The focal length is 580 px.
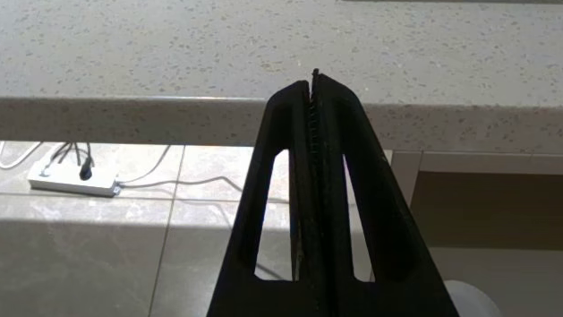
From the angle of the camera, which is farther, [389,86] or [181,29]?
[181,29]

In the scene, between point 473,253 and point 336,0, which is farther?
point 473,253

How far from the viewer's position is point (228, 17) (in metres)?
0.38

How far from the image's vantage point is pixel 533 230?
68.4 centimetres

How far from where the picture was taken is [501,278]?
65.0cm

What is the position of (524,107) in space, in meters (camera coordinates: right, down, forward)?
(0.135, -0.029, 0.318)

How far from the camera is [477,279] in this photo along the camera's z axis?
2.141ft

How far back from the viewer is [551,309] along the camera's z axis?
61.8cm

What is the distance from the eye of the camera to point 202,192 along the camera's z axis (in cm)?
127.5

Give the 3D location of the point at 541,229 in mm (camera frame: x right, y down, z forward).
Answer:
(307, 83, 685)

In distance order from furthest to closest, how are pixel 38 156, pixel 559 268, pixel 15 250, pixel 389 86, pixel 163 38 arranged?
1. pixel 38 156
2. pixel 15 250
3. pixel 559 268
4. pixel 163 38
5. pixel 389 86

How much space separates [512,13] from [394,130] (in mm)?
126

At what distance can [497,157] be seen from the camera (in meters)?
0.35

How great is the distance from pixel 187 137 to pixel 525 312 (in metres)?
0.46

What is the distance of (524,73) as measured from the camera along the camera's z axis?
0.33 meters

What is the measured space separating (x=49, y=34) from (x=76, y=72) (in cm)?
4.9

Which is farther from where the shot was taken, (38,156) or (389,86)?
(38,156)

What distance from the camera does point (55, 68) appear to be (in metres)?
0.35

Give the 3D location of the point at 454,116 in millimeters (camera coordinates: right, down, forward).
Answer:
(97, -24, 322)

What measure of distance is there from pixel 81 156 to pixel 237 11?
1.06 metres

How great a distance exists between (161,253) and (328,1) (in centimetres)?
89.3

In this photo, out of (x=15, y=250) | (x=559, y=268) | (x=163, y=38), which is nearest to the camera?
(x=163, y=38)

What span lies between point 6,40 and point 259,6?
170 mm
